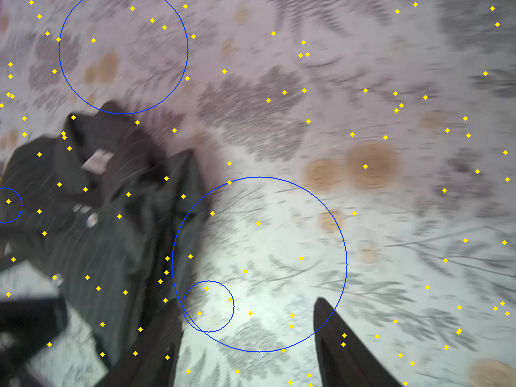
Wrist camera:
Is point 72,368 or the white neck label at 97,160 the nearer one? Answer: the white neck label at 97,160
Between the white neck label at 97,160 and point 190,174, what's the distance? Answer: approximately 116 millimetres
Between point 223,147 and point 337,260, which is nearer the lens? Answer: point 337,260
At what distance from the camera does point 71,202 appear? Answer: approximately 232 millimetres
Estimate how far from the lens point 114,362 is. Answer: approximately 204 millimetres
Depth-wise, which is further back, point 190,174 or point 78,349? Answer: point 78,349
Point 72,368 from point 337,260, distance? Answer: approximately 419 millimetres
